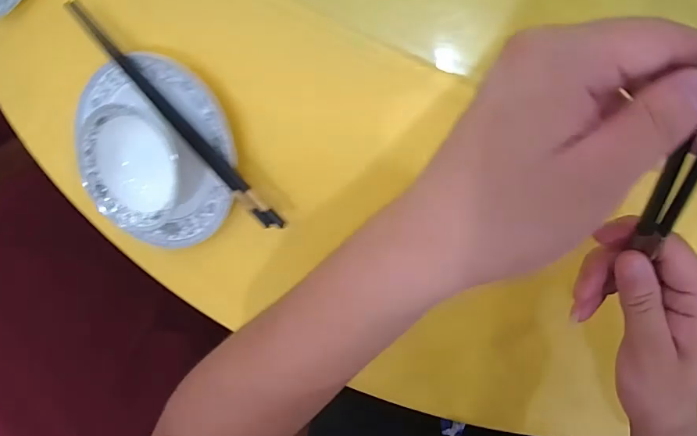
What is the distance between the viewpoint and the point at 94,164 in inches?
14.70

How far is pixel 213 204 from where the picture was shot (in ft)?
1.283

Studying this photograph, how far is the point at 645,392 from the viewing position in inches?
7.82

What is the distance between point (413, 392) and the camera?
0.440 meters

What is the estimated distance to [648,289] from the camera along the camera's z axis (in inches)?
7.58

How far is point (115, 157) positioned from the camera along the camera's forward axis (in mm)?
371

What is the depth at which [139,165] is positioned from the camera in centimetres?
37.2
